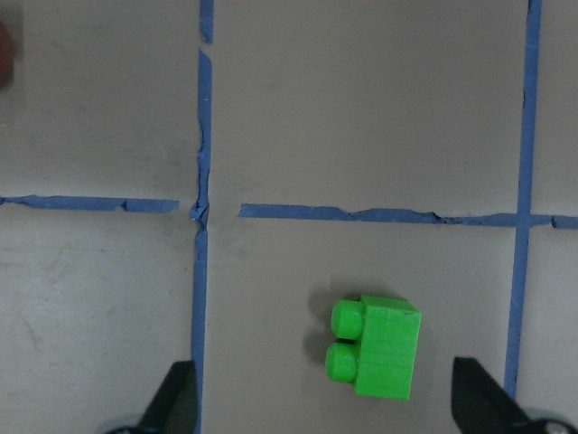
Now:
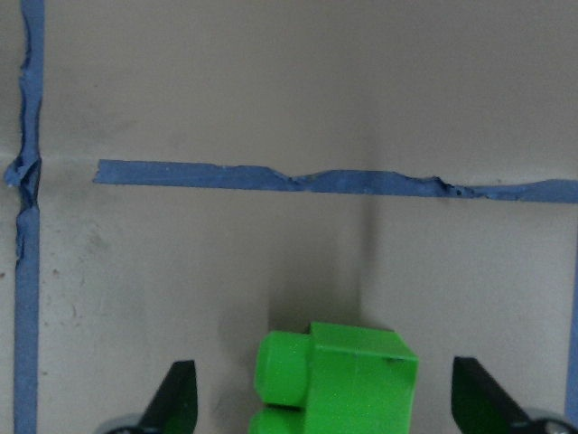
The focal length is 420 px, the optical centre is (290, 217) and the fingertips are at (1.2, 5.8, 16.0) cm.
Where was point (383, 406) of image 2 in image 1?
[402, 337]
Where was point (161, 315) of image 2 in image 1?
[275, 291]
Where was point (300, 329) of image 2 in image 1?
[355, 299]
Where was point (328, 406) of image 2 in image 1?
[373, 338]
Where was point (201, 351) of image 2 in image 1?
[298, 311]
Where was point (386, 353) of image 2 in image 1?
[404, 310]
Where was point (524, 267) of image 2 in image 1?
[483, 263]
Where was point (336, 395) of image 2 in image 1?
[377, 332]
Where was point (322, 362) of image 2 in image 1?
[370, 314]
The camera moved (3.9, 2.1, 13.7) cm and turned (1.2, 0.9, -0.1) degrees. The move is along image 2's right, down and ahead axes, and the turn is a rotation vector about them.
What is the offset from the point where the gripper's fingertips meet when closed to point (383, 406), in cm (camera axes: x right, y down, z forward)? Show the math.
Same point in image 1: (402, 337)
Lens distortion: small
Without the rotation = (402, 337) rotated by (-1.2, -0.9, 0.1) degrees = (395, 346)
Disparity in y = 346 − 406 = -60 px
Pixels from centre = 346 − 217 = 129 px
Depth = (focal length × move down − pixels from centre × move ahead) ÷ disparity = (420 × 2.1 − 129 × 13.7) ÷ (-60) = (882 − 1767.3) ÷ (-60) = -885.3 ÷ (-60) = 14.8 cm
Right of the camera = (x − centre x) × depth ÷ focal length = (383 − 290) × 14.8 ÷ 420 = 3.3 cm
Down from the camera = (y − centre y) × depth ÷ focal length = (406 − 217) × 14.8 ÷ 420 = 6.7 cm
From the fingertips = (right, down, depth) − fingertips = (3.3, 6.7, 14.8) − (1.2, 5.8, 16.0) = (2.1, 0.9, -1.2) cm
Is that point where the fingertips would close? maybe
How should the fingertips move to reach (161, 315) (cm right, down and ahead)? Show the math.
Same point in image 1: (275, 291)
Lens distortion: small
Without the rotation = (275, 291) rotated by (-1.2, -0.9, 0.1) degrees = (268, 300)
Disparity in x = 268 − 161 = 107 px
Pixels from centre = 268 − 290 = -22 px
Depth = (focal length × move right − pixels from centre × move ahead) ÷ disparity = (420 × 3.9 − (-22) × 13.7) ÷ 107 = (1638 − (-301.4)) ÷ 107 = 1939.4 ÷ 107 = 18.1 cm
Right of the camera = (x − centre x) × depth ÷ focal length = (161 − 290) × 18.1 ÷ 420 = -5.6 cm
Down from the camera = (y − centre y) × depth ÷ focal length = (315 − 217) × 18.1 ÷ 420 = 4.2 cm
From the fingertips = (right, down, depth) − fingertips = (-5.6, 4.2, 18.1) − (1.2, 5.8, 16.0) = (-6.8, -1.6, 2.1) cm
Is that point where the fingertips would close? no
